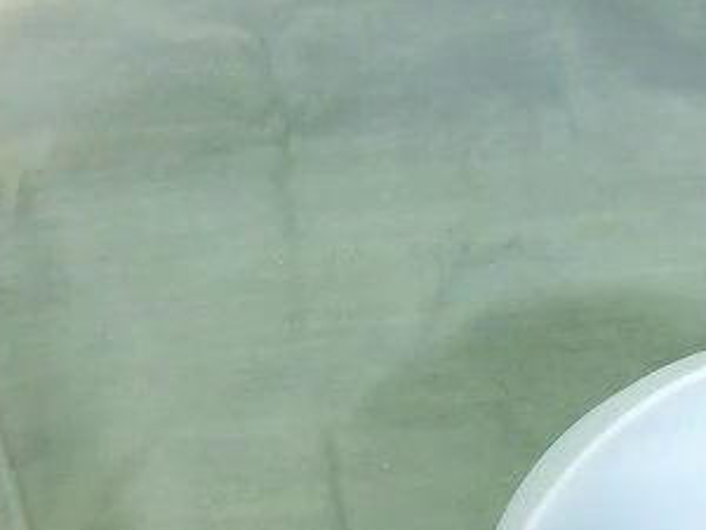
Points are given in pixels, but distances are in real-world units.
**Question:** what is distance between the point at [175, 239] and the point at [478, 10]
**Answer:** It's about 7.9 cm.

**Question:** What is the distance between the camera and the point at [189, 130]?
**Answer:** The point at [189, 130] sits about 17.1 cm away.

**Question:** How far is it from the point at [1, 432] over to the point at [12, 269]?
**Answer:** Just about 3.7 cm.

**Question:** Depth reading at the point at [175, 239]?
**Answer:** Close to 17.6 cm.

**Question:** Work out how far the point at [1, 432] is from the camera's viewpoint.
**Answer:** 17.9 cm.

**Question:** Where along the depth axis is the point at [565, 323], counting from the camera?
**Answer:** The point at [565, 323] sits about 18.8 cm away.

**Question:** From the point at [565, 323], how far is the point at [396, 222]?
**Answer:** roughly 4.5 cm

